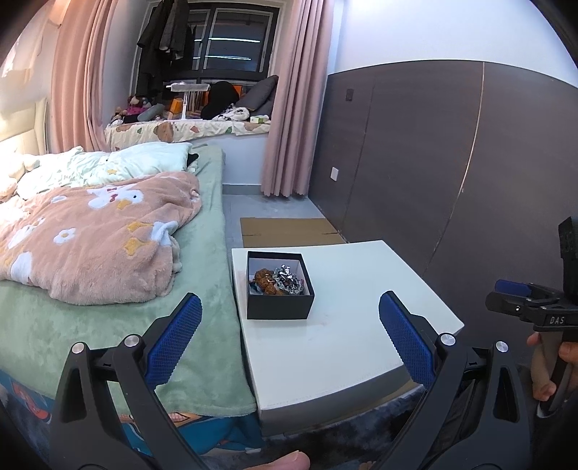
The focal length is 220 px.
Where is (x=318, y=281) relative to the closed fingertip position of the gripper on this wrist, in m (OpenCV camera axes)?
(0.062, 0.071, 0.331)

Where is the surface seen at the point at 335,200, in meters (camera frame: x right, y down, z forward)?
(0.352, -0.241, 1.654)

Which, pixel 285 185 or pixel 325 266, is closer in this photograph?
pixel 325 266

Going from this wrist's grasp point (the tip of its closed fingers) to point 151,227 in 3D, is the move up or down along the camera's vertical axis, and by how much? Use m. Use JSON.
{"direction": "up", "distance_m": 0.045}

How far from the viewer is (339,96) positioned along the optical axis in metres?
1.49

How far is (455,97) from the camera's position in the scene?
23.38 inches

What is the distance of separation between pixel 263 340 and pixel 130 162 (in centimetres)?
91.9

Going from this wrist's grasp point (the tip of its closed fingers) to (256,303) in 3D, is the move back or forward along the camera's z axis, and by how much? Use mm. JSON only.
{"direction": "forward", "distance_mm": 200}

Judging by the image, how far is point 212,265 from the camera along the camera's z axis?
17.98 inches

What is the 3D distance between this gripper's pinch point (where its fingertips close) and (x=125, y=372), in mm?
100

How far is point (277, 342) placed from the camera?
0.32 metres

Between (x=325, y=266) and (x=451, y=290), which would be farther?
(x=451, y=290)

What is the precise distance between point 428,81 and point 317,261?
39.07 inches

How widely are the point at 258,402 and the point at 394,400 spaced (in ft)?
2.14

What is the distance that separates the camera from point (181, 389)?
0.21m

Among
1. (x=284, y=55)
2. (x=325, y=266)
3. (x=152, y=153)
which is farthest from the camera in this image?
(x=284, y=55)

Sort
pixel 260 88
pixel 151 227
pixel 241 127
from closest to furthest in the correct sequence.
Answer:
pixel 151 227, pixel 241 127, pixel 260 88

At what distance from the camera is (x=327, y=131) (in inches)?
67.26

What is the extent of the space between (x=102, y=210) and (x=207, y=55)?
2625mm

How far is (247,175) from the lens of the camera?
6.375 ft

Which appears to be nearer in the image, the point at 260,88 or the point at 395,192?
the point at 395,192

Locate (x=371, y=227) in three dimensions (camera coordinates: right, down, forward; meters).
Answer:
(0.482, -0.025, 1.241)

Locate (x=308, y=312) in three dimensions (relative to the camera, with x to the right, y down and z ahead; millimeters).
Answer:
(33, 138, 360)

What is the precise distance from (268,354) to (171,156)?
0.91 meters

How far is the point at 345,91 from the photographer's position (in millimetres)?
1397

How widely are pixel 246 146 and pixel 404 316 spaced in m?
1.93

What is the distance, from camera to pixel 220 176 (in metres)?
1.02
